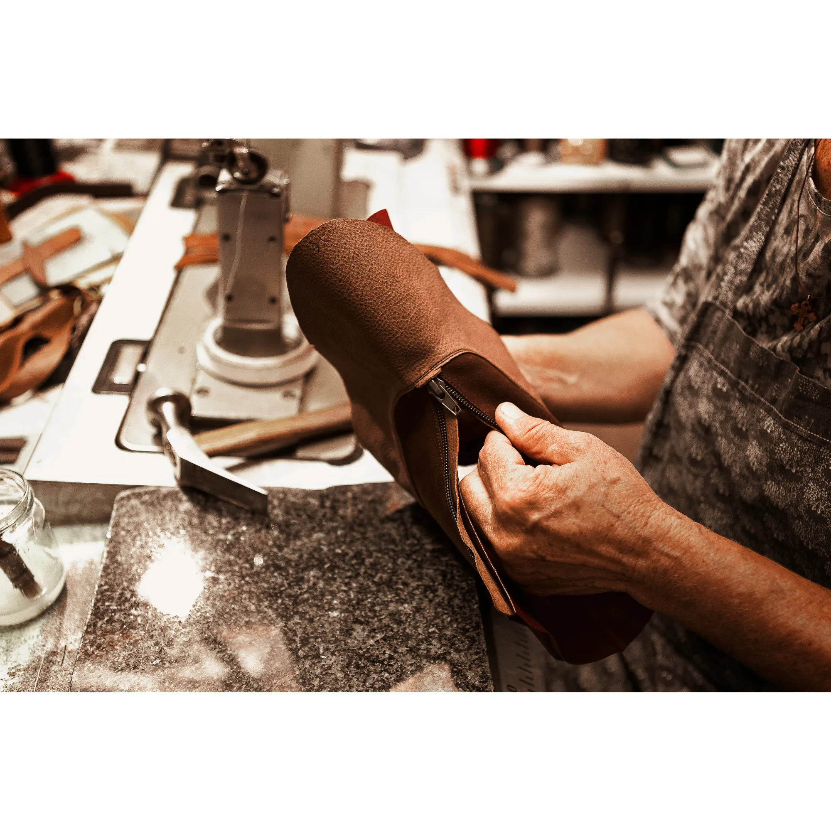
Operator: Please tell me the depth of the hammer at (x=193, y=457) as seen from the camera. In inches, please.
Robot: Approximately 35.3 in.
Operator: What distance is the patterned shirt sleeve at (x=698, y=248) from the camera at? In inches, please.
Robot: Approximately 40.5 in.
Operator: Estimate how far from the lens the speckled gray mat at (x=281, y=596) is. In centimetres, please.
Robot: Approximately 84.9 cm.
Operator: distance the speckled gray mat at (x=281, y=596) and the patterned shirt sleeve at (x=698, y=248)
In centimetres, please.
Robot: Approximately 45.7 cm.
